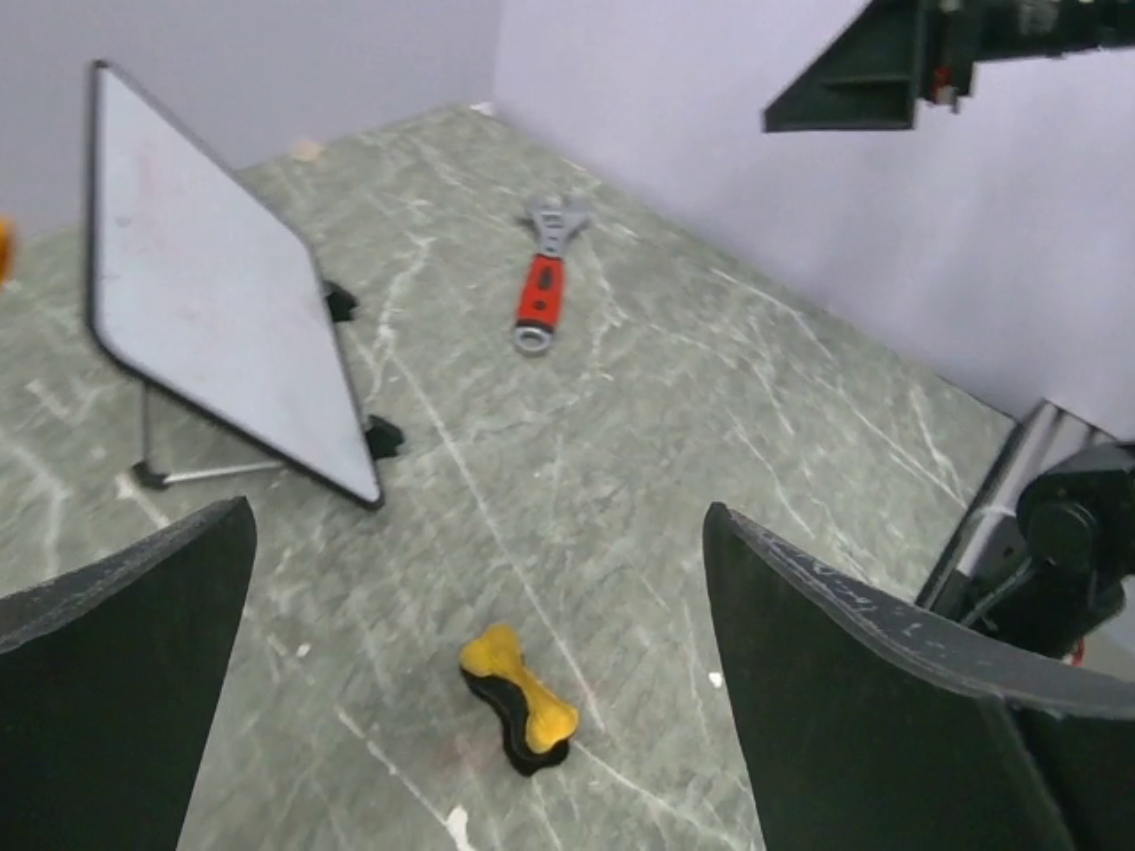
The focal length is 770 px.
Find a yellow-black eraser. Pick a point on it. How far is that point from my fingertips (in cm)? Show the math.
Where the fingertips would meet: pixel (479, 520), depth ~ 14.9 cm
Yellow-black eraser: pixel (536, 717), depth ~ 40.1 cm
Ahead = object depth - fingertip depth = 40.1 - 14.9 = 25.2 cm
Right of the fingertips ~ 2.0 cm
Down from the fingertips ~ 13.3 cm
Straight-line distance = sqrt(ahead**2 + right**2 + down**2) = sqrt(25.2**2 + 2.0**2 + 13.3**2) = 28.6 cm
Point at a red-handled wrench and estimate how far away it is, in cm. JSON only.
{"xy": [557, 217], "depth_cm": 76.9}
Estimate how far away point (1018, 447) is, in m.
0.660
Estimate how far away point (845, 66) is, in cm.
38.9
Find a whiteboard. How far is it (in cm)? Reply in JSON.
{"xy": [211, 323], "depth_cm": 42.2}
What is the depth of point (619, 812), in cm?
40.0
